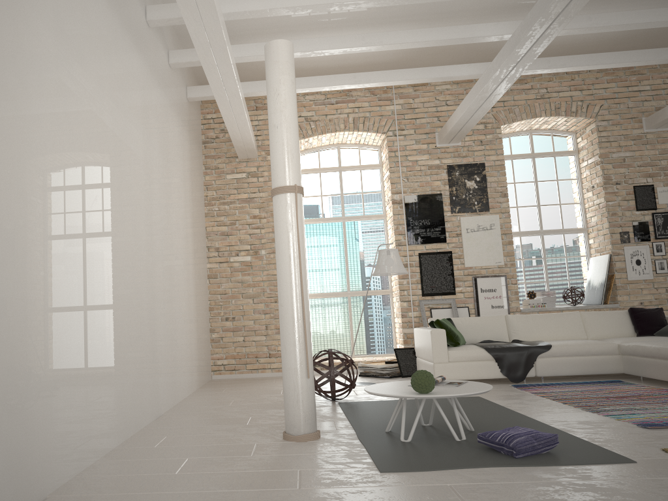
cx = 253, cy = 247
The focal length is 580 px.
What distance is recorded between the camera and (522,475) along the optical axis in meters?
3.12

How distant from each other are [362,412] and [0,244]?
3.64 m

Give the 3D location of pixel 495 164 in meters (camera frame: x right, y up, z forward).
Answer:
(3.79, 1.31, 9.12)

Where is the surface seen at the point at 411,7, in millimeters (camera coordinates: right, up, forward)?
(2028, 3091, 7489)

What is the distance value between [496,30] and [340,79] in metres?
2.10

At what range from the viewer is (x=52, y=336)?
3394 millimetres

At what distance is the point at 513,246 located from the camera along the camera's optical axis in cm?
895

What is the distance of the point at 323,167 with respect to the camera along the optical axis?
32.9 ft

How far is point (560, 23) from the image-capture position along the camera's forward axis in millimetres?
5429

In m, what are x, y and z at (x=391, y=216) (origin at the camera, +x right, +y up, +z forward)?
(2.22, 0.49, 9.35)

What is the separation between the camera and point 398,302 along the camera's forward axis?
920cm

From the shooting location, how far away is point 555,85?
9189 mm

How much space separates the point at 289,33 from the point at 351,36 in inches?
49.3

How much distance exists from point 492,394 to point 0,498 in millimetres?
4934

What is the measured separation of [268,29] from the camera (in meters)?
7.88

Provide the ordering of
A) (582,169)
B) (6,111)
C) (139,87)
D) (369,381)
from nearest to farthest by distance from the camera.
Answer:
(6,111)
(139,87)
(369,381)
(582,169)

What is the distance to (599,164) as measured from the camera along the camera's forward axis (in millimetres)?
9044

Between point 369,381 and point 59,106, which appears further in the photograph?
point 369,381

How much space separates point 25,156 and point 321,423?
3.22 metres

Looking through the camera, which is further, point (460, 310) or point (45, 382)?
point (460, 310)

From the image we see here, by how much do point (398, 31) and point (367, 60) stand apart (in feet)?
6.65

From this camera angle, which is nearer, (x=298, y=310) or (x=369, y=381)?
(x=298, y=310)

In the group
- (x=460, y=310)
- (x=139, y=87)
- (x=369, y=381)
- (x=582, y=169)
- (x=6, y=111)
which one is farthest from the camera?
(x=582, y=169)
